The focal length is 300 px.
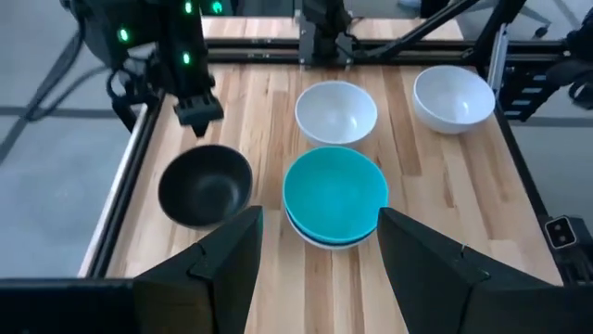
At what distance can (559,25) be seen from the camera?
2.200 metres

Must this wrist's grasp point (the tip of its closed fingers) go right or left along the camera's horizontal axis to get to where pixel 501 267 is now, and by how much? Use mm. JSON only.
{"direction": "right", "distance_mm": 33}

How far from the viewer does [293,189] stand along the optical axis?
1.492 ft

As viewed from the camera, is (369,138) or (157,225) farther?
(369,138)

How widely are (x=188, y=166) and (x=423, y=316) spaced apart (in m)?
0.505

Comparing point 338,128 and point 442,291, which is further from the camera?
point 338,128

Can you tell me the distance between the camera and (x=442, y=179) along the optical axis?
1.870 ft

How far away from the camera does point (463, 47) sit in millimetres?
735

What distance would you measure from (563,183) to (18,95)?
10.710 feet

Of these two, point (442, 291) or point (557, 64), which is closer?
point (442, 291)

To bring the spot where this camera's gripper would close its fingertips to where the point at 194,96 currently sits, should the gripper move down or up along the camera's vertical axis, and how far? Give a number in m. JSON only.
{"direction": "up", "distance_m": 0.122}

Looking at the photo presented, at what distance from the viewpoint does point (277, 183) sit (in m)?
0.569

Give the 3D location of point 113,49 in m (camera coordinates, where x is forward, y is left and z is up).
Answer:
(0.328, 0.204, 0.132)

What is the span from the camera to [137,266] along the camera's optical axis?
489 millimetres

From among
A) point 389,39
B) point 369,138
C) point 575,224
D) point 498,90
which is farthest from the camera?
point 389,39

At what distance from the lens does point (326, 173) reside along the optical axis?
1.595ft

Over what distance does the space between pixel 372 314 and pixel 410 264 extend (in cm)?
42.4

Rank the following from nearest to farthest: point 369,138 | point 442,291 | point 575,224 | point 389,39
point 442,291, point 575,224, point 369,138, point 389,39

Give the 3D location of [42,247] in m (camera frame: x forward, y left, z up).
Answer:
(1.395, 1.205, -0.365)

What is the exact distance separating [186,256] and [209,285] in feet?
0.041

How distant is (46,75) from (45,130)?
519 mm

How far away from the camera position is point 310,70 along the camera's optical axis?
73.0 cm

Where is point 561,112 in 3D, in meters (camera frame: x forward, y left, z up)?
(1.813, -1.610, 0.347)

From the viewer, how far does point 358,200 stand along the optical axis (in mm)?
474

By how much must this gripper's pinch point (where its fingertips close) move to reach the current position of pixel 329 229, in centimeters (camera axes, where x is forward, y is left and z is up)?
(34.1, -3.6, -7.1)

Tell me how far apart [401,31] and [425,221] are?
0.522 metres

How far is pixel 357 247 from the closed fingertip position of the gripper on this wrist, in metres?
0.419
